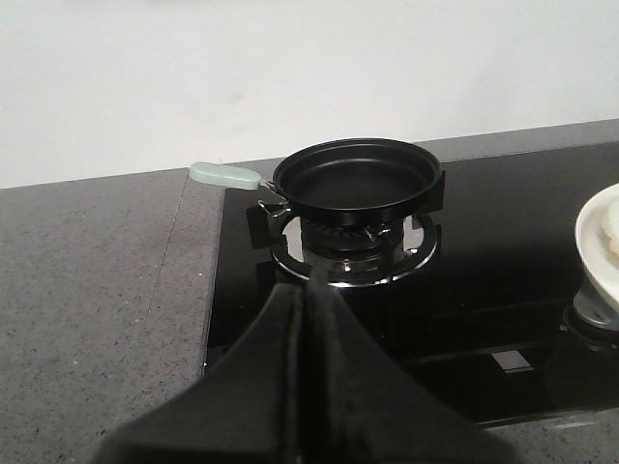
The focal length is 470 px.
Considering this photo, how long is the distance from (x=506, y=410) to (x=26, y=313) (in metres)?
0.425

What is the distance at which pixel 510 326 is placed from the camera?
0.388 metres

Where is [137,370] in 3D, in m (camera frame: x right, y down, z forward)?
(-0.138, 0.128, 0.382)

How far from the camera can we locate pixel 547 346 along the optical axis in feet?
1.201

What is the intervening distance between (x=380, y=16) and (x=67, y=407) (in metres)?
0.591

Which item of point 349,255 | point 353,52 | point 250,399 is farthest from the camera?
point 353,52

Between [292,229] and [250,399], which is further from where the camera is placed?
[292,229]

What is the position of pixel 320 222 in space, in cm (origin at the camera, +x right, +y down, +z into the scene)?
(0.9, 1.1, 43.0)

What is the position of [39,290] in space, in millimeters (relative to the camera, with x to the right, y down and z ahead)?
(-276, 81, 487)

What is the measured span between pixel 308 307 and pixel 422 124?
0.689 m

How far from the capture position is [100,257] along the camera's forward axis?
1.755 feet

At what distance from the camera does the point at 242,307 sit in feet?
1.432

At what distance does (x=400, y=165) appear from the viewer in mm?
512

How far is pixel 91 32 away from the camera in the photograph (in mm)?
632

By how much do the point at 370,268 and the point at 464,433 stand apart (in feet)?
1.300

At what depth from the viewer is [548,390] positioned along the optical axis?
0.331 metres

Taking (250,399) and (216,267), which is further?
(216,267)

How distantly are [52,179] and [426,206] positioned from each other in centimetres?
55.8

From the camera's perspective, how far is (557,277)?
0.437m

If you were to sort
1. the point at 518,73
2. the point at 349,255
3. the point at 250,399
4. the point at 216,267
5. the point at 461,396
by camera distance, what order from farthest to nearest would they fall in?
1. the point at 518,73
2. the point at 216,267
3. the point at 349,255
4. the point at 461,396
5. the point at 250,399

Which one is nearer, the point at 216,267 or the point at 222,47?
the point at 216,267

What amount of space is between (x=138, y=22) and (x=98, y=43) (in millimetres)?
63

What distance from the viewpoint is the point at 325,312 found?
100 mm
